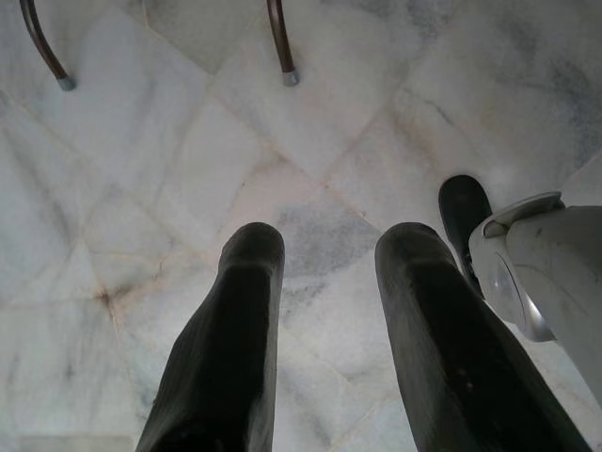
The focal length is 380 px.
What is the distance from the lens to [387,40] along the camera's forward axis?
1.912 feet

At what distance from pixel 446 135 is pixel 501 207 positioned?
0.136 metres

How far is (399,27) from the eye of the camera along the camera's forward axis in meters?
0.578

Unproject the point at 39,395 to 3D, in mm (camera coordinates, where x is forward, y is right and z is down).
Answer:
(840, -577, 373)

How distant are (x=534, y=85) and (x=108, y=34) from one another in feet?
2.320

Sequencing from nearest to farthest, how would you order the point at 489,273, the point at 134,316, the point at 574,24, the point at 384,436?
the point at 489,273 → the point at 574,24 → the point at 384,436 → the point at 134,316

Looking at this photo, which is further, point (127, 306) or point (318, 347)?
point (127, 306)

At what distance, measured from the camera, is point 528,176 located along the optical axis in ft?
1.842

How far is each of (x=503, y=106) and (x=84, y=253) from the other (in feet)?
2.580

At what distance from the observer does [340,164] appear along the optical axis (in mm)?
616

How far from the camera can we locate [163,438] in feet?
0.225

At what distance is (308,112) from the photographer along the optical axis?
0.618 m

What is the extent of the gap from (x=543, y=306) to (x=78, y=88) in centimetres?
80.3

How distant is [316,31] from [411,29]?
5.69 inches

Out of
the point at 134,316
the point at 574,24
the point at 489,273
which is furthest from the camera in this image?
the point at 134,316

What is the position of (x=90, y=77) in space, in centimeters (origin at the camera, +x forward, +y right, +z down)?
(70.4, -39.2, -27.1)

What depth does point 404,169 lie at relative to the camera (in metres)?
0.595

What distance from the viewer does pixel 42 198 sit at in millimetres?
771

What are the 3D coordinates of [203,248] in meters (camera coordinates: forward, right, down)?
(0.687, -0.179, 0.040)

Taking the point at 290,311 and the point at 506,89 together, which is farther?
the point at 290,311

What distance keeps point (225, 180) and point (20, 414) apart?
735mm

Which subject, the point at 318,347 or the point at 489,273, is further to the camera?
the point at 318,347

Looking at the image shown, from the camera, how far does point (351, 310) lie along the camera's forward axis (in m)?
0.640
